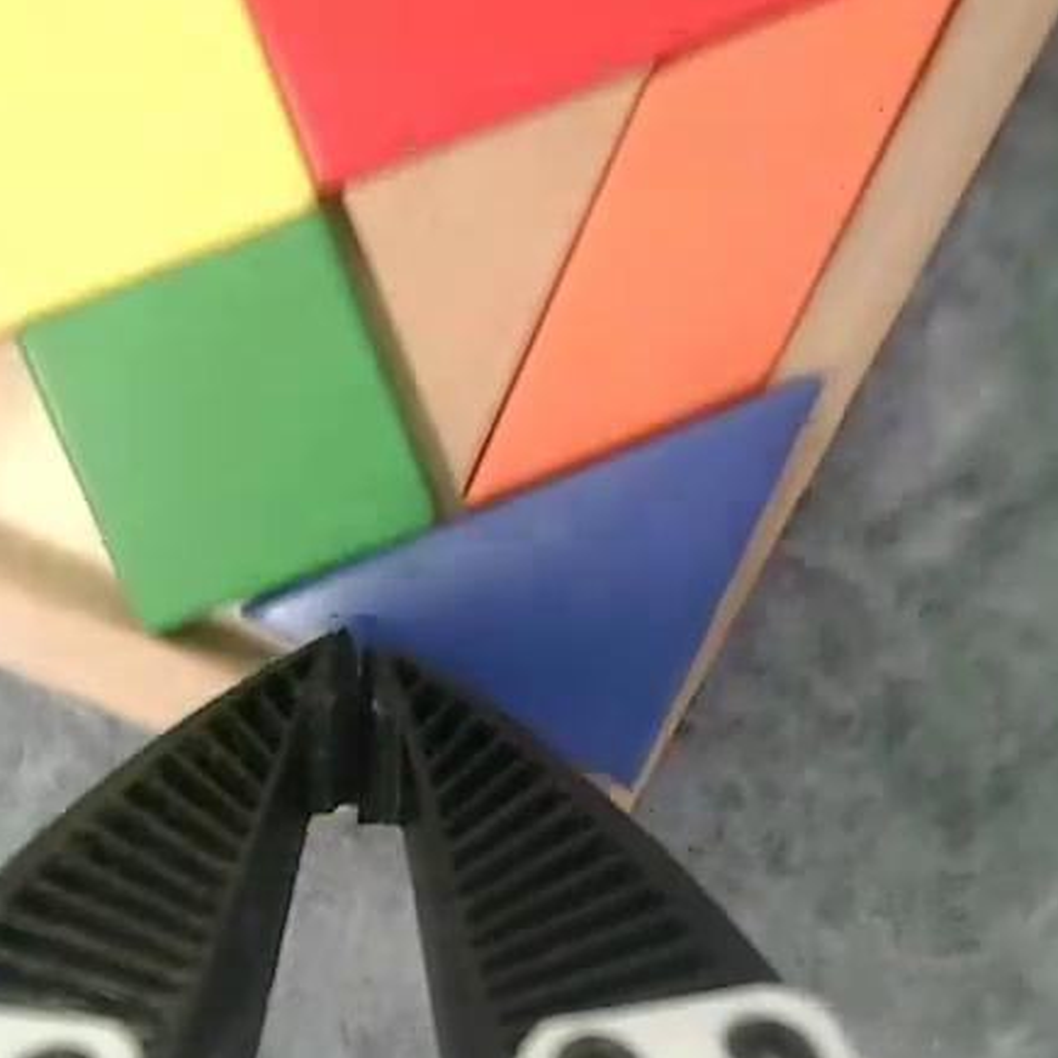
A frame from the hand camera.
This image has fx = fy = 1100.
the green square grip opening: 35 mm
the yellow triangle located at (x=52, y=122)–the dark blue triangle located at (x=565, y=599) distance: 75 mm
